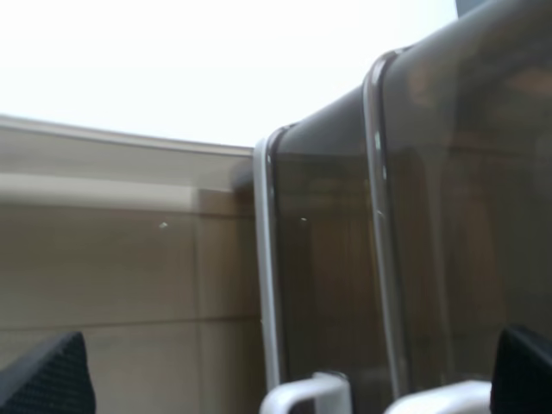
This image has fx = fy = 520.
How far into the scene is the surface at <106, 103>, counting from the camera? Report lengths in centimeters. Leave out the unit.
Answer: 31.5
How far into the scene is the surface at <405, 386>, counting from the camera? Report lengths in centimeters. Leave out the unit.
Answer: 18.1
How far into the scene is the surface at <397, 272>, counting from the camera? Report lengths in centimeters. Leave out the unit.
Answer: 18.5
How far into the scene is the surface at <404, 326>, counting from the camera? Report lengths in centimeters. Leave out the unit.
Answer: 18.3
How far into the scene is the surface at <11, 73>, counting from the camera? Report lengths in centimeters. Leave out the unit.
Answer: 29.2
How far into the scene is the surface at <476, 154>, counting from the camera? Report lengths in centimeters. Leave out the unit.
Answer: 16.6
